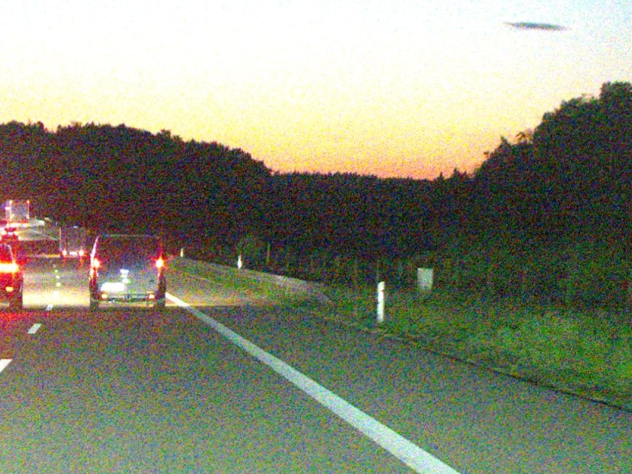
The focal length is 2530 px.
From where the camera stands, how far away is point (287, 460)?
64.3 ft

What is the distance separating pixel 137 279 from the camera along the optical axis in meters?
63.4

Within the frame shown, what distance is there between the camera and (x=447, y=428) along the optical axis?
23546 mm

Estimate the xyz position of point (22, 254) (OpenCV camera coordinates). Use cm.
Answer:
(-717, 41, 6169)

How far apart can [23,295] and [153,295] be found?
3511mm

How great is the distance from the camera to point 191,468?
18.7m

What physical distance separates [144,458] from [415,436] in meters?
3.51

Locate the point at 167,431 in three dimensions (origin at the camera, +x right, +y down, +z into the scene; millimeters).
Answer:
(-1316, 1718, 22452)

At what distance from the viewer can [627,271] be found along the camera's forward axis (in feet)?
219

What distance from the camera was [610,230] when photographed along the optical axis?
66.8 meters

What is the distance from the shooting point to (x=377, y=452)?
20.6m

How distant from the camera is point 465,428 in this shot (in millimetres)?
23528

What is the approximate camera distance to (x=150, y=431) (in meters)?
22.4

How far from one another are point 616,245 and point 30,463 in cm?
4899

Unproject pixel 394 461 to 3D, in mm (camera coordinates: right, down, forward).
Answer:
(608, 1724, 19644)
